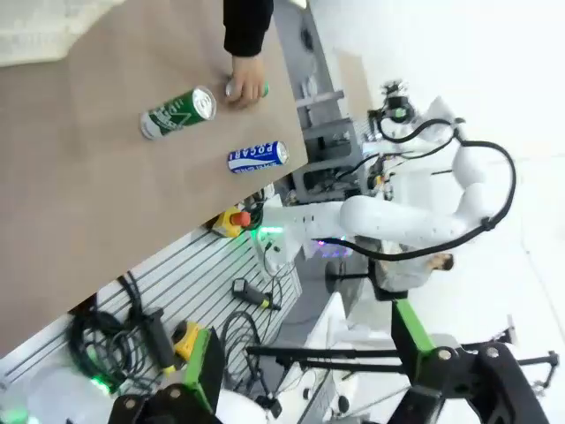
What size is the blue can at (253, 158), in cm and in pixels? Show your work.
Physical size ≈ 13.8 cm
Edge pixels: (228, 164), (287, 151)
Apparent size = √((287 - 228)² + (164 - 151)²) = 60 px
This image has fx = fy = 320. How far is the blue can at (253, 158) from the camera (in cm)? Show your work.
Depth = focal length × physical size / apparent size = 320 × 13.8 / 60 = 73.6 cm
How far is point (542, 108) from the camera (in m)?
2.960
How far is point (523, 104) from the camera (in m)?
3.107
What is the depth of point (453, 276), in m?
3.625
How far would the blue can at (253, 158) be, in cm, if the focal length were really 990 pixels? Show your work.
Depth = focal length × physical size / apparent size = 990 × 13.8 / 60 = 227.7 cm
